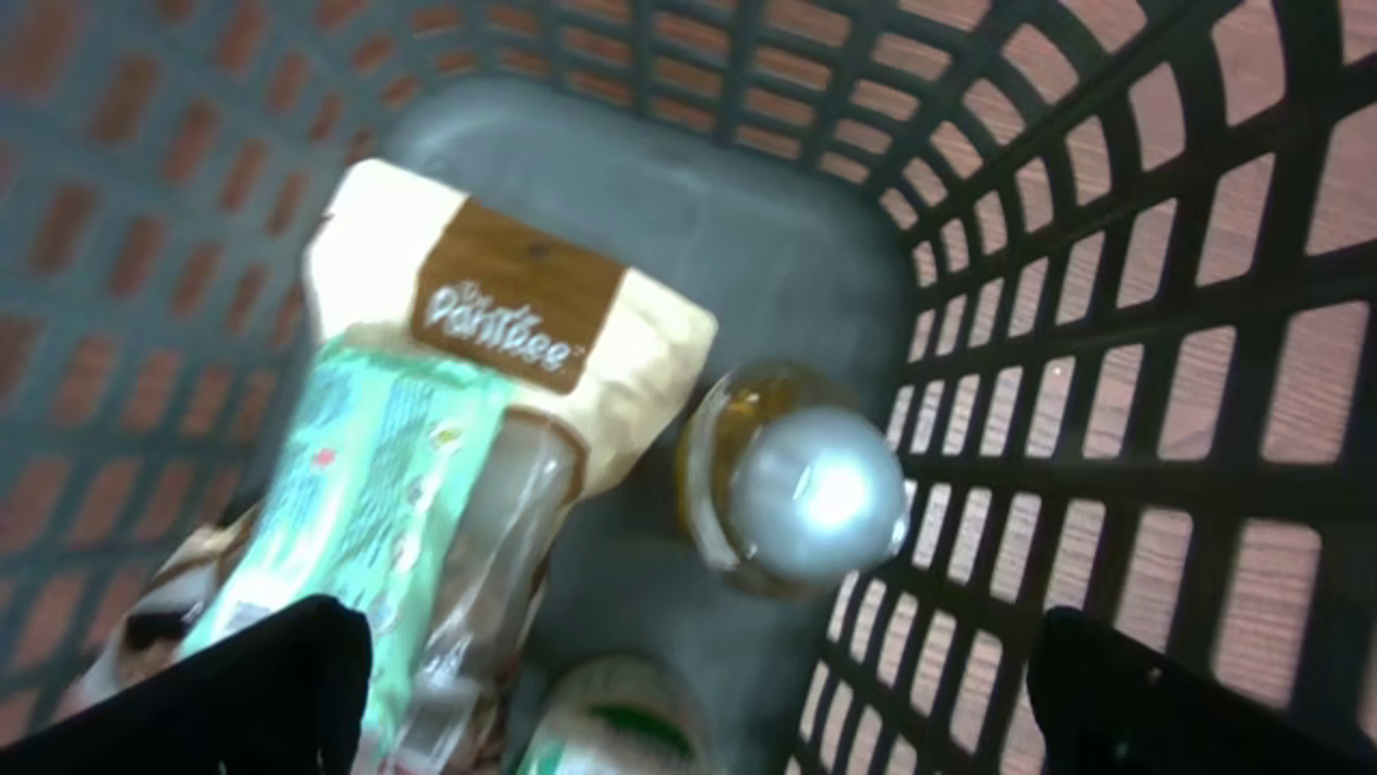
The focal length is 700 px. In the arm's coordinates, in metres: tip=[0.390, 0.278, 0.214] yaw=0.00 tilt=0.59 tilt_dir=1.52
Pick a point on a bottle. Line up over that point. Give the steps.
Bottle: pixel (790, 474)
Going straight down, the gripper lands at: (670, 532)
Gap right in the picture ≈ 0.019 m
Gap up in the picture ≈ 0.023 m
Picture right, in the arm's axes = (cos(yaw), sin(yaw)) = (cos(0.00), sin(0.00)) = (1.000, 0.000)
Picture up, in the arm's axes = (-sin(yaw), cos(yaw)) = (0.000, 1.000)
Move = gap right × picture right + gap up × picture up = 0.019 × (1.000, 0.000) + 0.023 × (0.000, 1.000) = (0.019, 0.023) m
Target = tip + move = (0.390, 0.278) + (0.019, 0.023) = (0.409, 0.301) m
Length of the move = √(0.019² + 0.023²) = 0.030 m
Already lined up (within 0.02 m)? 0.030 ≥ 0.02, so no
